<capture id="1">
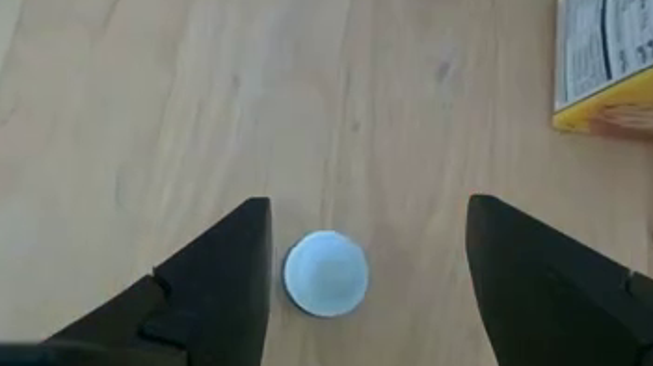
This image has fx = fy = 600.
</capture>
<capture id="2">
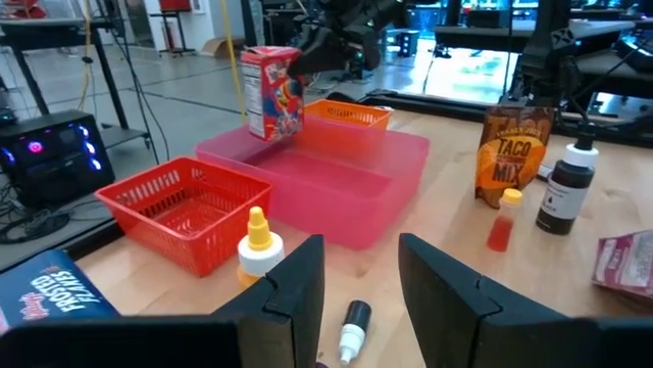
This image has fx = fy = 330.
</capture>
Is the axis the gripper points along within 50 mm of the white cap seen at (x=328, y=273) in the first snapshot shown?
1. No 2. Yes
2. Yes
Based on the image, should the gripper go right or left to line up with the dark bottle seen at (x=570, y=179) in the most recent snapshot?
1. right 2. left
1. right
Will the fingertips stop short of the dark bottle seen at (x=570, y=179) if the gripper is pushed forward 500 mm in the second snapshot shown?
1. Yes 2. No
2. No
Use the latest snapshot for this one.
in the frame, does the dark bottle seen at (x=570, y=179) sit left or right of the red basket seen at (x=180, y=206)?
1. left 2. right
2. right
